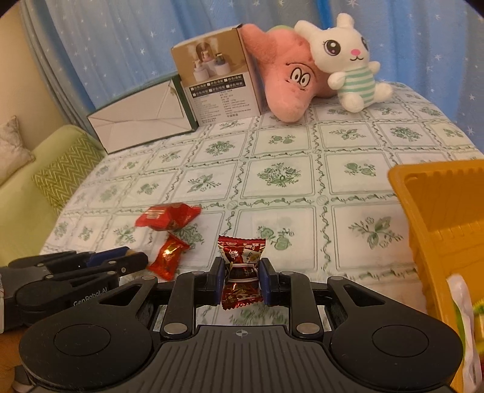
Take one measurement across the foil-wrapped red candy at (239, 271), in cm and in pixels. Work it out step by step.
True size: about 4.3 cm
Edge pixels: (238, 307), (241, 238)
Size in pixels = sqrt((241 - 238)^2 + (307 - 238)^2) = 69 px
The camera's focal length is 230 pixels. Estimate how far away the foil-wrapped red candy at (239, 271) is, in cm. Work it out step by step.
Distance from the camera = focal length * true size / size in pixels = 230 * 4.3 / 69 = 14.3 cm
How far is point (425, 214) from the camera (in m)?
0.155
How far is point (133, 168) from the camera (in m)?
0.412
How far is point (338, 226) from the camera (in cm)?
20.5
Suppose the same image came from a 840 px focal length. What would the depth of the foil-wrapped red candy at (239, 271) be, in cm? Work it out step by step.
Distance from the camera = focal length * true size / size in pixels = 840 * 4.3 / 69 = 52.3 cm
